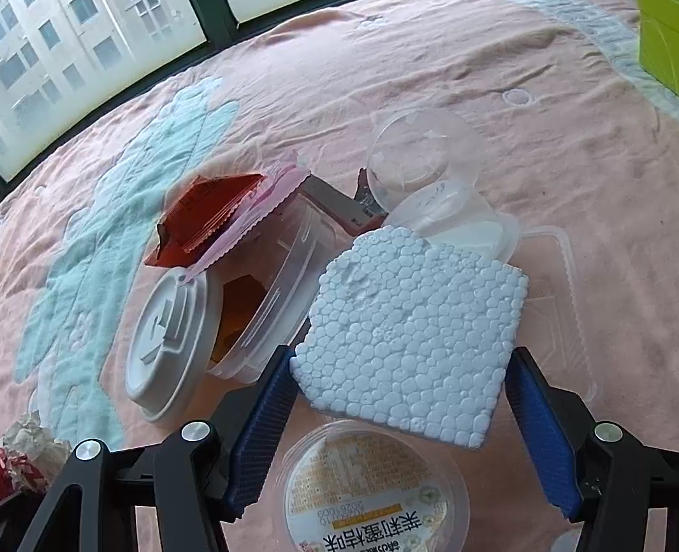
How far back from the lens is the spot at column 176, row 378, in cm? roughly 16.4 cm
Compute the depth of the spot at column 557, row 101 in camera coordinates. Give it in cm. roughly 24.3 cm
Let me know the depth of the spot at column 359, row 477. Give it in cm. roughly 12.5 cm
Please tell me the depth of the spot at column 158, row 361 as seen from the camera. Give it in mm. roughly 163 mm
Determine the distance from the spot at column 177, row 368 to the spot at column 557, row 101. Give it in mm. roughly 304 mm
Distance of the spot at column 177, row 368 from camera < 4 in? no
